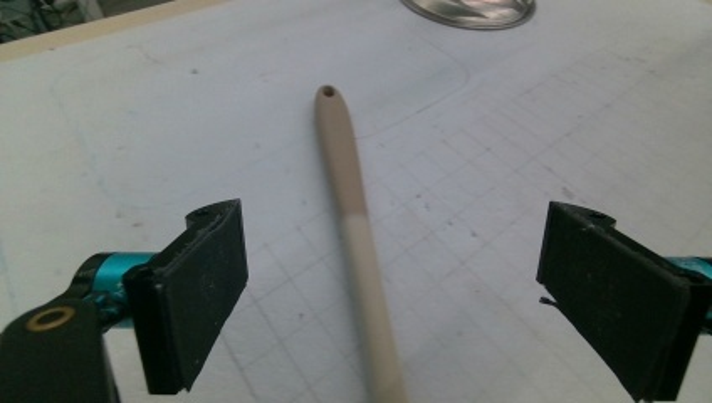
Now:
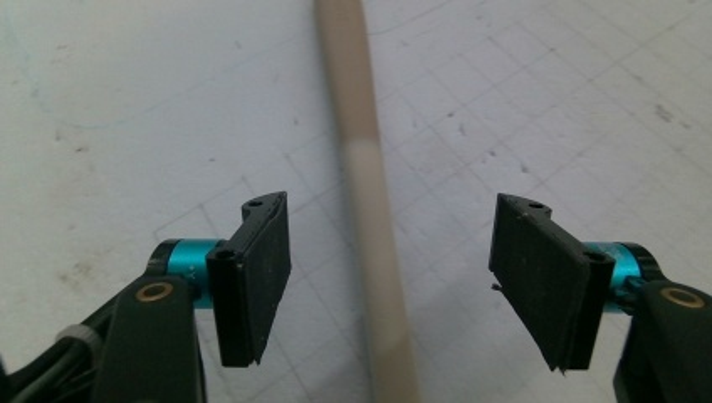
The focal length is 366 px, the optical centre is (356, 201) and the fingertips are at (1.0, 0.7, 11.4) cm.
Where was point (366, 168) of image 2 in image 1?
[358, 234]
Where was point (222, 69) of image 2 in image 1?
[246, 164]
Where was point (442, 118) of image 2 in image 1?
[412, 198]
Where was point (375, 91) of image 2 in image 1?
[362, 179]
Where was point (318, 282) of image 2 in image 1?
[326, 321]
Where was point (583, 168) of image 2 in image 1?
[516, 233]
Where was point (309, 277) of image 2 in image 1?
[319, 317]
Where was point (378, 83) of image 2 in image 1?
[364, 173]
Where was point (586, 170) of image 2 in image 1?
[518, 234]
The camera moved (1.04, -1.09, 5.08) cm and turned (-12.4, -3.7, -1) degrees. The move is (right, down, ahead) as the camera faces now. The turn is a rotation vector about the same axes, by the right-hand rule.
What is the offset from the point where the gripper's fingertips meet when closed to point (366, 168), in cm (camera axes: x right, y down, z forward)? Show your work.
Match in image 1: (358, 234)
Lens distortion: small
With the camera's turn undone = (358, 234) rotated by (12.4, 3.7, 1) degrees = (382, 155)
Disparity in x = 382 - 366 = 16 px
Pixels from centre = 382 - 356 = 26 px
Depth = (focal length * move right - pixels from centre * move ahead) / disparity = (366 * 1.04 - 26 * 5.08) / 16 = (380.64 - 132.08) / 16 = 248.56 / 16 = 15.5 cm
Right of the camera = (x - centre x) * depth / focal length = (366 - 356) * 15.5 / 366 = 0.4 cm
Down from the camera = (y - centre y) * depth / focal length = (168 - 201) * 15.5 / 366 = -1.4 cm
From the fingertips = (right, down, depth) - fingertips = (0.4, -1.4, 15.5) - (1.0, 0.7, 11.4) = (-0.6, -2.1, 4.1) cm
Between the fingers? no
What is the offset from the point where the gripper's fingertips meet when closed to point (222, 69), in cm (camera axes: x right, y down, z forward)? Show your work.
Match in image 1: (246, 164)
Lens distortion: small
With the camera's turn undone = (246, 164) rotated by (12.4, 3.7, 1) degrees = (268, 80)
Disparity in x = 268 - 222 = 46 px
Pixels from centre = 268 - 356 = -88 px
Depth = (focal length * move right - pixels from centre * move ahead) / disparity = (366 * 1.04 - (-88) * 5.08) / 46 = (380.64 - (-447.04)) / 46 = 827.68 / 46 = 18.0 cm
Right of the camera = (x - centre x) * depth / focal length = (222 - 356) * 18.0 / 366 = -6.6 cm
Down from the camera = (y - centre y) * depth / focal length = (69 - 201) * 18.0 / 366 = -6.5 cm
From the fingertips = (right, down, depth) - fingertips = (-6.6, -6.5, 18.0) - (1.0, 0.7, 11.4) = (-7.6, -7.2, 6.6) cm
Between the fingers? no
